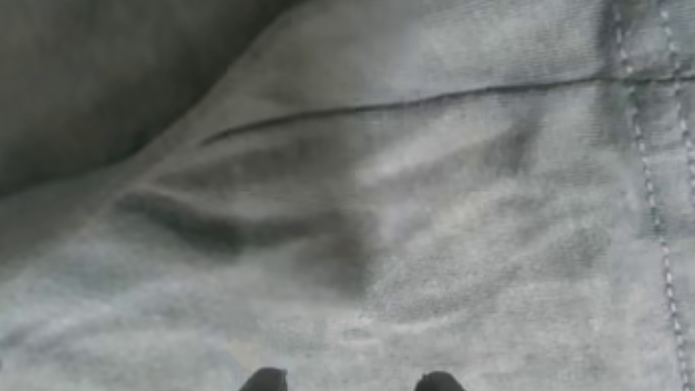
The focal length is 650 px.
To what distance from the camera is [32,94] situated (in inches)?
4.29

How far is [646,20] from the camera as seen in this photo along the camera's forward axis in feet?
0.288

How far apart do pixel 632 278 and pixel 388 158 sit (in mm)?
46

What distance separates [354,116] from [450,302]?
0.128 ft

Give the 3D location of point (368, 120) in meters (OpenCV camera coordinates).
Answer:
(0.003, -0.012, 0.102)

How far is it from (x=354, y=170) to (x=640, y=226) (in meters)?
0.047

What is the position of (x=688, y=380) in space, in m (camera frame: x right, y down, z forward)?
(0.062, 0.033, 0.118)

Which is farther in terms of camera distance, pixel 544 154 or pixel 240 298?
pixel 240 298

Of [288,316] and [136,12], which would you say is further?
[288,316]

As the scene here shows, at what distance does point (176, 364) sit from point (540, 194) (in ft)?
0.260

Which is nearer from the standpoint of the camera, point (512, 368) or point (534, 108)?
point (534, 108)

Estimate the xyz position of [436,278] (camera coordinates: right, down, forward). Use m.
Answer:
(0.016, 0.014, 0.115)

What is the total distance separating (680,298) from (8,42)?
120mm

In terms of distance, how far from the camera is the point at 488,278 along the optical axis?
114 millimetres

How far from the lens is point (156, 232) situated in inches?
4.65

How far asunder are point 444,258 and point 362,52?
0.128 ft

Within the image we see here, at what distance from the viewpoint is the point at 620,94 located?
94mm

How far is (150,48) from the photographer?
0.102m

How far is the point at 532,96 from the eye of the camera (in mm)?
96

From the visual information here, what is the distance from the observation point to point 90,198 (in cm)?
11.6

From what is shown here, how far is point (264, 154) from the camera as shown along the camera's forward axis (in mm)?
108
